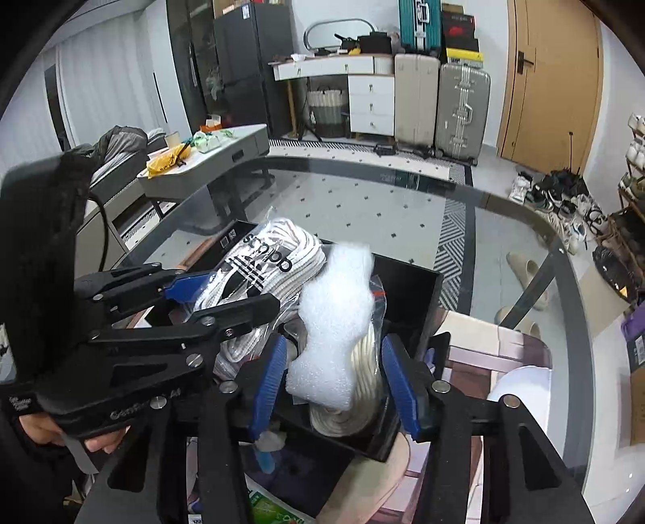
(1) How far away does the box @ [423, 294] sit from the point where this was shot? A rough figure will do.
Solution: Roughly 0.17m.
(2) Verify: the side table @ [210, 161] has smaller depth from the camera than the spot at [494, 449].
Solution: No
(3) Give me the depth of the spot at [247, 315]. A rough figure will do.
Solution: 0.13m from the camera.
